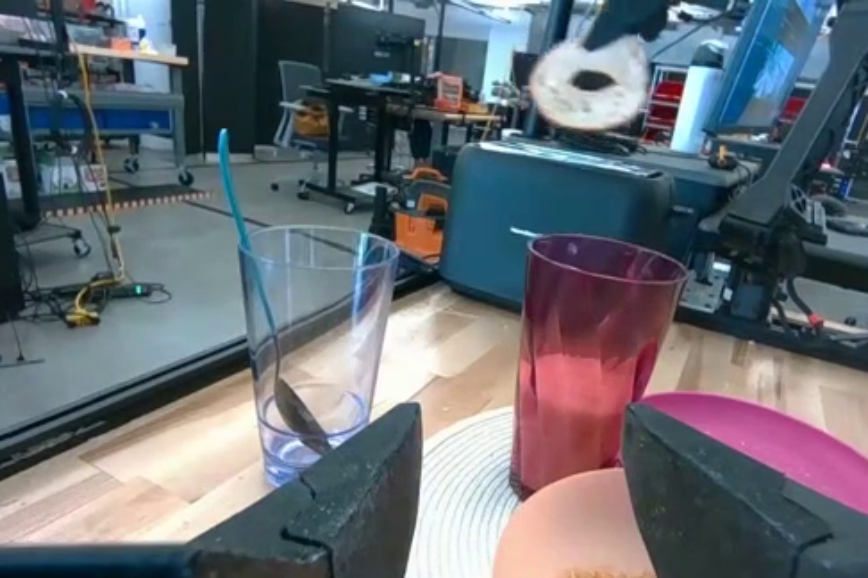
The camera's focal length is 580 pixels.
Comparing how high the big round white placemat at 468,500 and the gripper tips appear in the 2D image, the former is lower.
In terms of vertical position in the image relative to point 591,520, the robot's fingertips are further up.
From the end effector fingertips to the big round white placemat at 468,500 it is 0.264 m.
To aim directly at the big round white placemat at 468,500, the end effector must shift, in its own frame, down.
